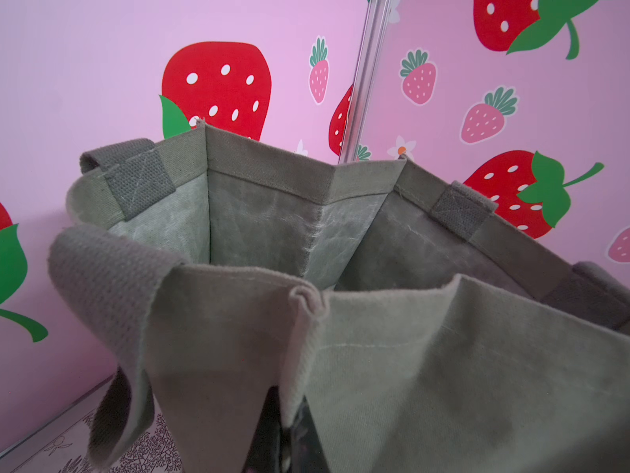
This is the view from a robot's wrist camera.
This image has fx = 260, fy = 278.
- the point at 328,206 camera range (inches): 7.9
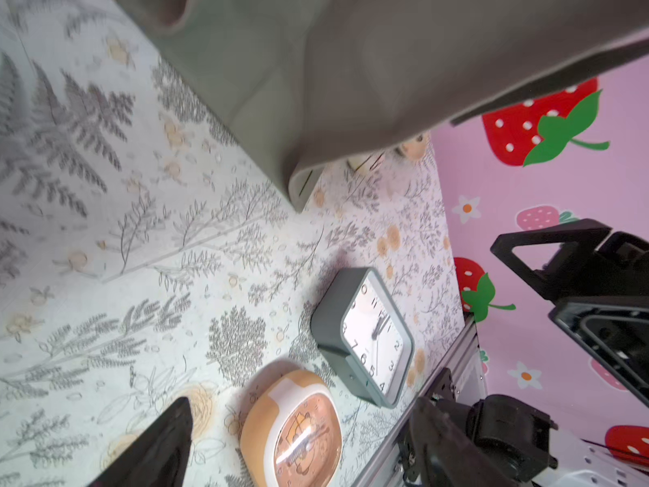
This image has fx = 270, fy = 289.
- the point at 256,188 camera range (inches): 10.1
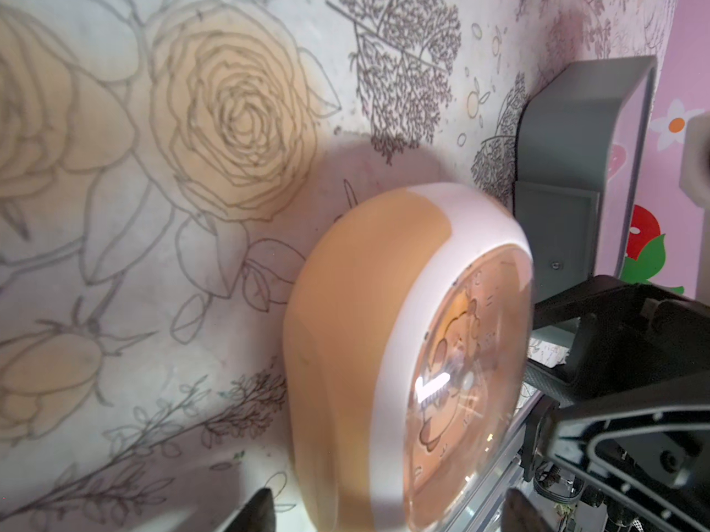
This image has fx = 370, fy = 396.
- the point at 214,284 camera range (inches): 3.3
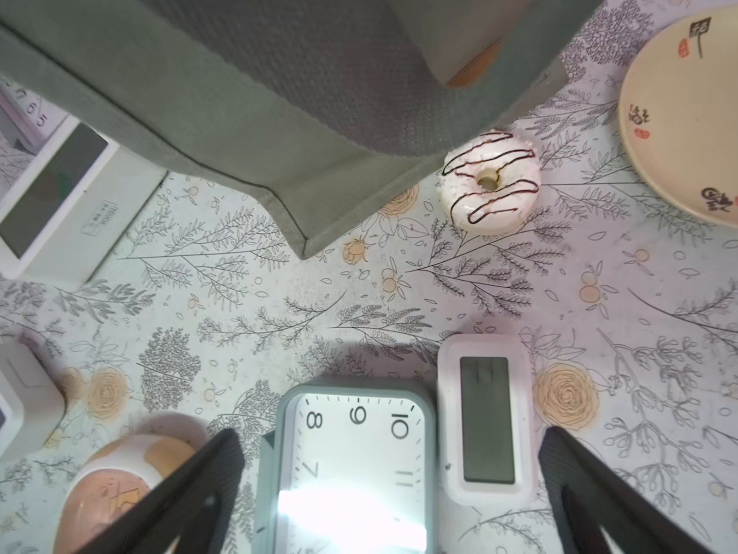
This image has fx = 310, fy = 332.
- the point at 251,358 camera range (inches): 10.0
